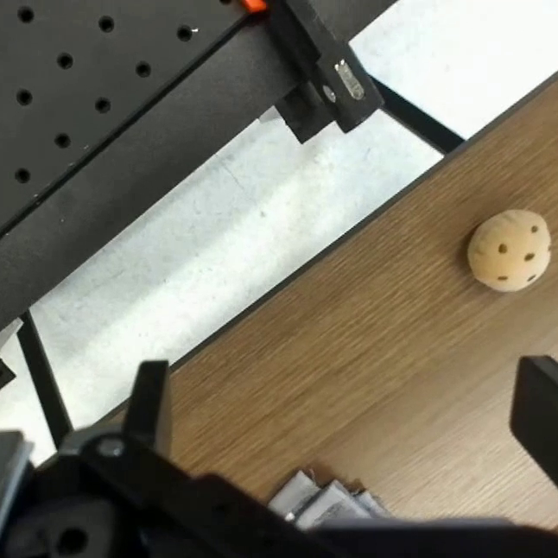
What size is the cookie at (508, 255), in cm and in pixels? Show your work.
Real span ≈ 5.1 cm
Edge pixels: (508, 210), (508, 292)
Apparent span = 292 - 210 = 82 px
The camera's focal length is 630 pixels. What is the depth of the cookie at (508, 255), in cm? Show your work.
Depth = focal length * real span / apparent span = 630 * 5.1 / 82 = 39.2 cm
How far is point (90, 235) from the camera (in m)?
0.319
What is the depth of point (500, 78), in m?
1.133
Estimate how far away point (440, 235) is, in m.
0.415
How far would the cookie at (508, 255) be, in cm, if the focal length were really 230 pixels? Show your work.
Depth = focal length * real span / apparent span = 230 * 5.1 / 82 = 14.3 cm
